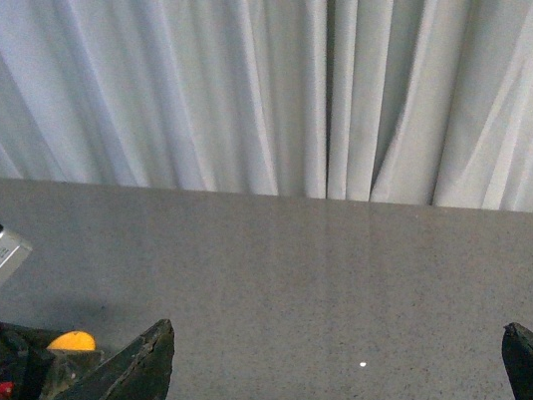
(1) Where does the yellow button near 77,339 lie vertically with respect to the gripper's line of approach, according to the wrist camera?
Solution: Down by 6.4 inches.
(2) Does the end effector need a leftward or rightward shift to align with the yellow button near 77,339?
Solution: Left.
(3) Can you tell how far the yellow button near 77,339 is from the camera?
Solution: 12.8 inches.
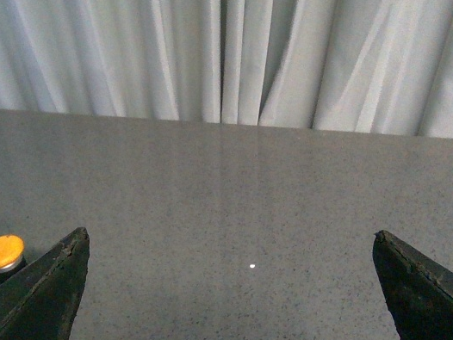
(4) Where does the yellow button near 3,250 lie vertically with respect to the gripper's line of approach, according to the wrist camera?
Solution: Down by 6.3 inches.
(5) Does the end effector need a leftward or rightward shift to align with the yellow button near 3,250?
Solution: Left.
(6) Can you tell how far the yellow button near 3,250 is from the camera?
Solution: 12.5 inches.
